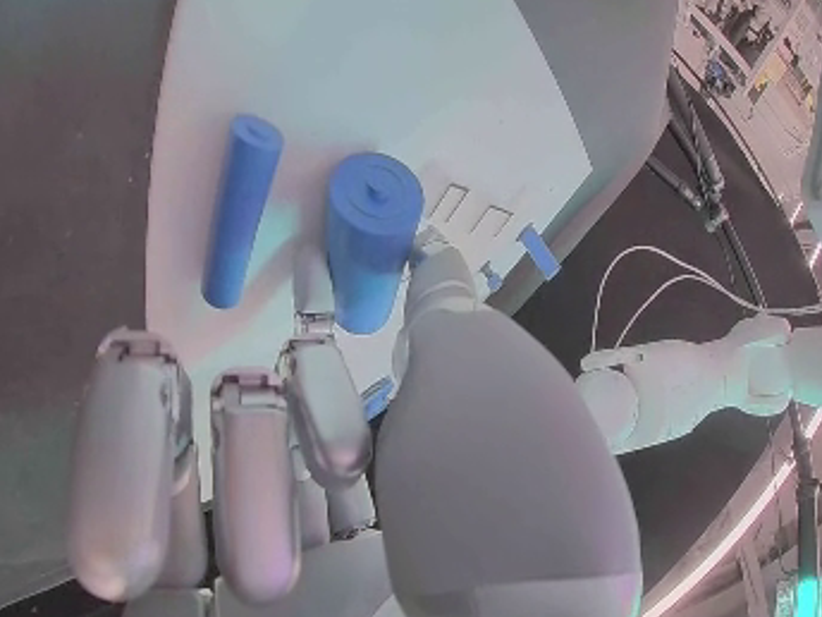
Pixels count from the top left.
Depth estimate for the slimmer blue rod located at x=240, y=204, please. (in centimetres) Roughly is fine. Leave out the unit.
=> 8
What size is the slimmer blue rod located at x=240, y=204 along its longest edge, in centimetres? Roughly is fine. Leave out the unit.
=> 5
